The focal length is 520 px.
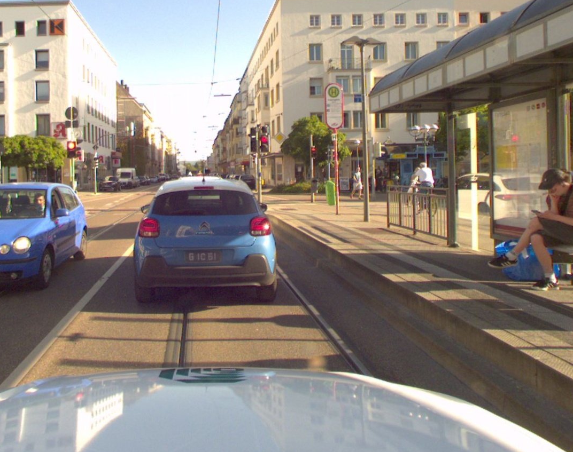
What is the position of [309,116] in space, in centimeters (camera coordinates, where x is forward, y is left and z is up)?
(4871, -180, 1019)

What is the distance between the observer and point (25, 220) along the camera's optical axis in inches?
271

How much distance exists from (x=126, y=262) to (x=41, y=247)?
7.16ft

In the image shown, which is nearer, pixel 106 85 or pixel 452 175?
pixel 452 175

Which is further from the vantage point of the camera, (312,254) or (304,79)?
(304,79)

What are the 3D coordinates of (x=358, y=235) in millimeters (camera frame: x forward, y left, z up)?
(10172, -1245, -137)

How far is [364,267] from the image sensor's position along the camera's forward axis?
6.99 meters

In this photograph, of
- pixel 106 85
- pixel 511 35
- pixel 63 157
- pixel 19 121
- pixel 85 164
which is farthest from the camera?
pixel 106 85

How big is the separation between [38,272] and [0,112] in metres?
44.8

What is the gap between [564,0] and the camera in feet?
14.0

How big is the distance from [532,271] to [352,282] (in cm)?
195

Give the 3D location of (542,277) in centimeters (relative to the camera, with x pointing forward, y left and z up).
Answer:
(594, -253, -48)

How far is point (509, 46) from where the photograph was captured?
197 inches

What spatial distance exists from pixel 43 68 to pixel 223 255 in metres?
46.5

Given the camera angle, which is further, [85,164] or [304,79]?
[85,164]

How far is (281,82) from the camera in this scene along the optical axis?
48565mm

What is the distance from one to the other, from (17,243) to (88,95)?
52.2m

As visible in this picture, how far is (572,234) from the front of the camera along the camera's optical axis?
229 inches

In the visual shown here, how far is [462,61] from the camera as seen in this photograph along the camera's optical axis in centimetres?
584

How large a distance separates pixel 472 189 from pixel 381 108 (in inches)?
73.3

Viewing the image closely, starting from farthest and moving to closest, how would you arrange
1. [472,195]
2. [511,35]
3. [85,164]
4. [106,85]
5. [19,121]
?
[106,85] > [85,164] > [19,121] > [472,195] > [511,35]

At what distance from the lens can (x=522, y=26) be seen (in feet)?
15.8

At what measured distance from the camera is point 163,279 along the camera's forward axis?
5.76 meters
